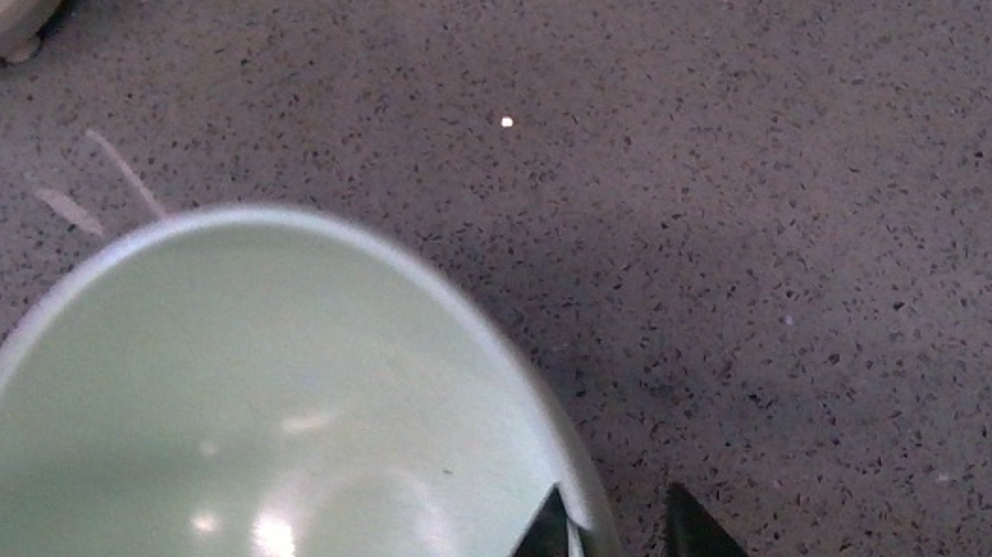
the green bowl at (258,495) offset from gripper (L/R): left by 7.4 cm
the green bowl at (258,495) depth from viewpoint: 17.5 cm
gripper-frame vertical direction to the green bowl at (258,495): down
